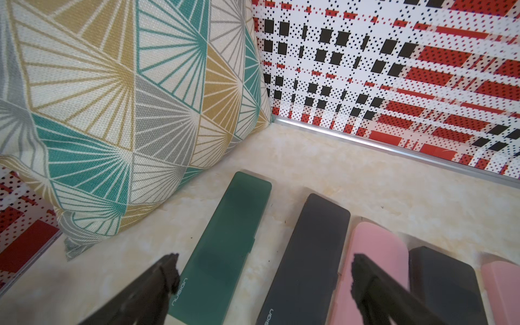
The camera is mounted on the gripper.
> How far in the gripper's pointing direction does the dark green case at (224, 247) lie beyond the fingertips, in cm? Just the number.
10.8
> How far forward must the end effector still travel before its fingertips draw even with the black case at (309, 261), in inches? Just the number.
3.8
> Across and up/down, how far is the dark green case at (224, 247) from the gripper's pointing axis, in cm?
left by 5.1; down by 12.2
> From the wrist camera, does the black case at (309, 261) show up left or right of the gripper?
right
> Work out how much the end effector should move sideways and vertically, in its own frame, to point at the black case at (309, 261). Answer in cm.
right by 6.2; down by 13.1
